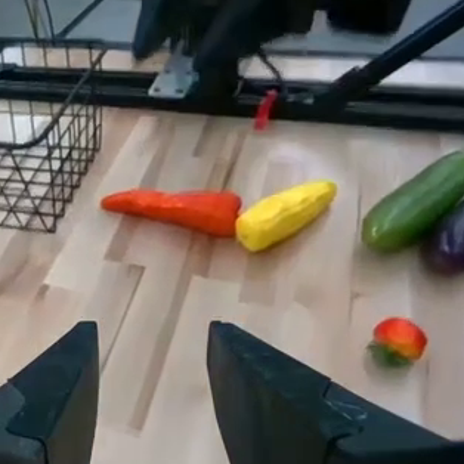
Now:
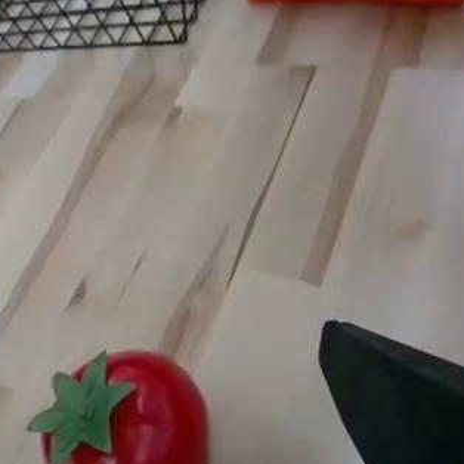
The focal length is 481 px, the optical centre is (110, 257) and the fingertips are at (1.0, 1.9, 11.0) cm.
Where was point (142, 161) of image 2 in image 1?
[17, 327]
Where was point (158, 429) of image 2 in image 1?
out of view
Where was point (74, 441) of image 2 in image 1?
out of view
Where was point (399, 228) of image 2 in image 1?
[191, 391]
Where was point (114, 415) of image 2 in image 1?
out of view
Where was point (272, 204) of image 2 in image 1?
[111, 369]
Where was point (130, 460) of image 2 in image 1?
out of view
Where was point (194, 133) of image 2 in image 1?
[58, 307]
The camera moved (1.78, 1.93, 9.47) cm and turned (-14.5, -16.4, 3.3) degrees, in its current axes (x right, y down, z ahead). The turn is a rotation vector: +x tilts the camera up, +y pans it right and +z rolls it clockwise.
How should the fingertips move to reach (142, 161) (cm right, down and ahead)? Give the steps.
Match in image 1: (17, 327)
Lens distortion: small
Corrected for the turn = (17, 327) rotated by (14.5, 16.4, -3.3) degrees = (157, 205)
Shift in y = 205 - 161 = 44 px
Pixels from centre = 205 - 257 = -52 px
Depth = (focal length * move down - pixels from centre * move ahead) / shift = (481 * 1.93 - (-52) * 9.47) / 44 = (928.33 - (-492.44)) / 44 = 1420.77 / 44 = 32.3 cm
Right of the camera = (x - centre x) * depth / focal length = (142 - 110) * 32.3 / 481 = 2.1 cm
Down from the camera = (y - centre y) * depth / focal length = (161 - 257) * 32.3 / 481 = -6.4 cm
Offset = (right, down, depth) - fingertips = (2.1, -6.4, 32.3) - (1.0, 1.9, 11.0) = (1.1, -8.3, 21.3) cm
Between the fingers? no
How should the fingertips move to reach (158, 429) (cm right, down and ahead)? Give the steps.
Match in image 1: out of view, so can't triangulate
Depth ≈ 17.3 cm
Right of the camera = (x - centre x) * depth / focal length = (158 - 110) * 17.3 / 481 = 1.7 cm
Down from the camera = (y - centre y) * depth / focal length = (429 - 257) * 17.3 / 481 = 6.2 cm
Offset = (right, down, depth) - fingertips = (1.7, 6.2, 17.3) - (1.0, 1.9, 11.0) = (0.7, 4.3, 6.3) cm
Between the fingers? no
